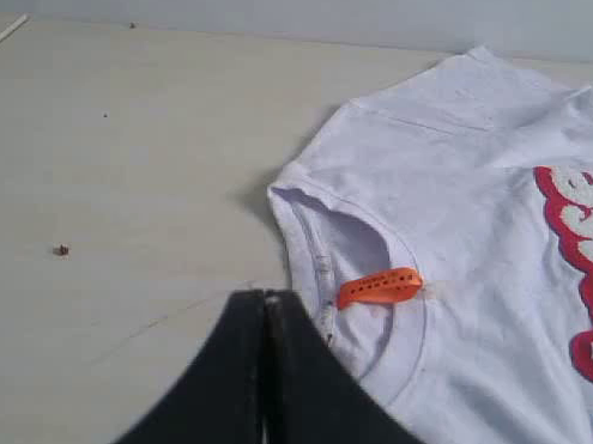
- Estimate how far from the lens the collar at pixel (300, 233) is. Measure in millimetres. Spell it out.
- Three hundred ninety-five millimetres
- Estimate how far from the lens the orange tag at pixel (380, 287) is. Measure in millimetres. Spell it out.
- Three hundred forty-two millimetres
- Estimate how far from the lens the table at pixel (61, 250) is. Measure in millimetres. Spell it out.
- Three hundred sixty-five millimetres
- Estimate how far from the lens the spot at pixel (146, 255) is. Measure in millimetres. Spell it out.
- Three hundred sixty-nine millimetres
